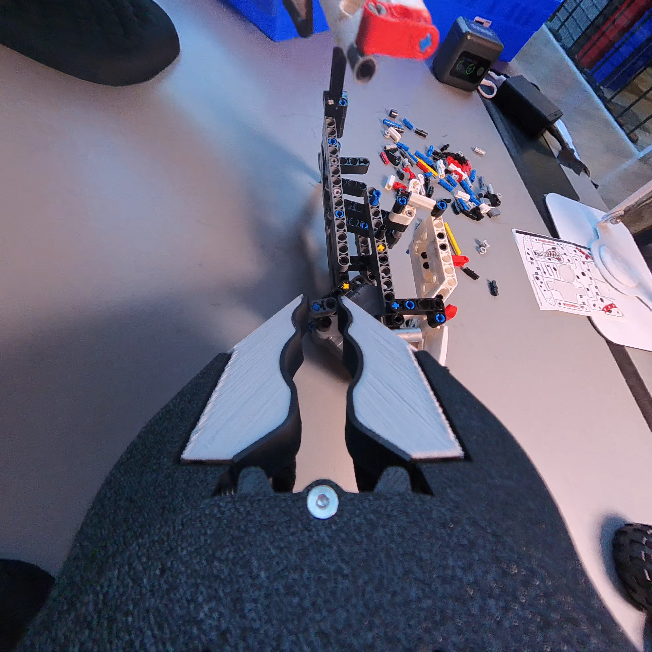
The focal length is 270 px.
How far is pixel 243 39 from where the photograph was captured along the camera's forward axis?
0.31 m

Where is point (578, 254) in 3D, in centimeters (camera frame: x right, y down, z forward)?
(31.5, -8.9, 34.1)

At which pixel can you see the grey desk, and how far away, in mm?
(159, 229), 192 mm

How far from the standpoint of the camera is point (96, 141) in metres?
0.20

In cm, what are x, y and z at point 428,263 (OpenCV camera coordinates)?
(6.7, -4.1, 17.9)

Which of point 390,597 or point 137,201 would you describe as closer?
point 390,597

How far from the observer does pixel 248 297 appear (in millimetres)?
194

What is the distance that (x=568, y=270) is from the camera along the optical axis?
1.062 ft

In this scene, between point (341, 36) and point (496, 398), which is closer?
point (341, 36)

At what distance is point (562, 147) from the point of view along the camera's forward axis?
0.46m

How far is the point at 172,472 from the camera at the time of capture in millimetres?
60

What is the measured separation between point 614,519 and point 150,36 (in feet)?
1.83

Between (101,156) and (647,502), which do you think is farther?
(647,502)

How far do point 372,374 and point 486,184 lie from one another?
0.38 metres

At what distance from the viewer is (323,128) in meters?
0.19

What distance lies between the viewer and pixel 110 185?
0.635 feet

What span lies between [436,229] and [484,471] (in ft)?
0.48

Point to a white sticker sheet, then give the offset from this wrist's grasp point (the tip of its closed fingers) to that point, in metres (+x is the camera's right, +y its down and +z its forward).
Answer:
(564, 275), offset (0.277, -0.045, 0.165)

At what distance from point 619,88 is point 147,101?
527.3 cm
